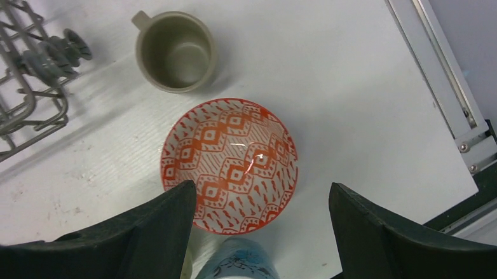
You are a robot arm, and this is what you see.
If the photo were mistakenly rotated 180 degrees and then flipped left-to-right, which side of centre would the dish rack at (46, 60) be on, left or right? Answer: left
If the camera rolled a full turn around its lens axis, which side of the image would the dish rack at (46, 60) be on, left or right? Answer: left
